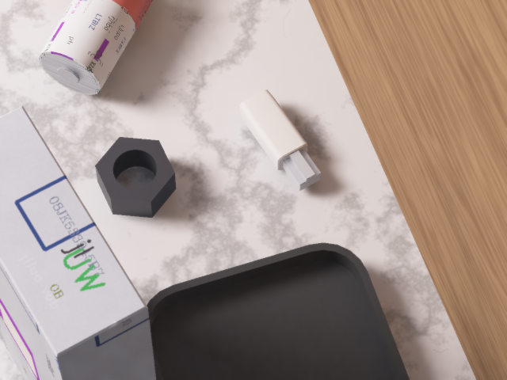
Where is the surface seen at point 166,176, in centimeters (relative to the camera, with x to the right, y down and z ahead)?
(-4.0, -0.6, 84.1)

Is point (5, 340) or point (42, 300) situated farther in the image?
point (5, 340)

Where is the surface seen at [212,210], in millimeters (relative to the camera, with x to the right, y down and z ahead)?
(-19, 10, 853)

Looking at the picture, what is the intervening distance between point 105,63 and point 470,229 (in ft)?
0.684

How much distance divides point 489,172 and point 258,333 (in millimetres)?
168

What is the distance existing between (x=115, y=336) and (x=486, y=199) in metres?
0.157

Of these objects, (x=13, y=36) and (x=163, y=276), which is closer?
(x=163, y=276)

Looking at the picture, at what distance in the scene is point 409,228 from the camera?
0.848 meters

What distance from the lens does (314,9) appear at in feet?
2.941

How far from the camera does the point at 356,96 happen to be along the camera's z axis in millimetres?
870

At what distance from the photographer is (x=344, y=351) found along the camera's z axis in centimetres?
81.9

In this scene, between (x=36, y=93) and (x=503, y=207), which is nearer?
(x=503, y=207)

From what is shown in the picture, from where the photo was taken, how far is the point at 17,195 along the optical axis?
0.674 metres

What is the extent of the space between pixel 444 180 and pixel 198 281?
128 mm

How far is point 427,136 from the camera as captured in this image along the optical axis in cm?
76.8

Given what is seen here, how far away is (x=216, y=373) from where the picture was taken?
2.670 feet

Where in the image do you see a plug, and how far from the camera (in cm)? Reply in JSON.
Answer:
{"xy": [279, 138], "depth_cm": 85.4}

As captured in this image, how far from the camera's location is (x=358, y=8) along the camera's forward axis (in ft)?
2.667
